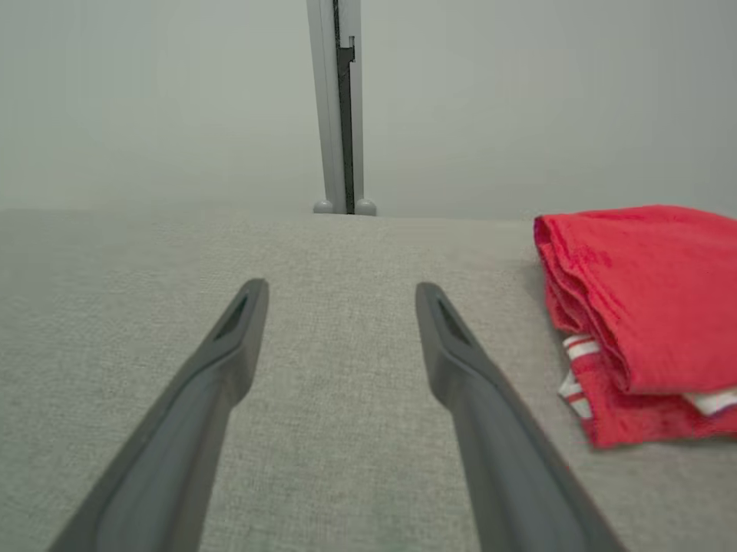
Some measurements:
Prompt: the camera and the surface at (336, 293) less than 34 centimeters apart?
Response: Yes

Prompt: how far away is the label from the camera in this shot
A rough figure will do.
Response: Can't see any label

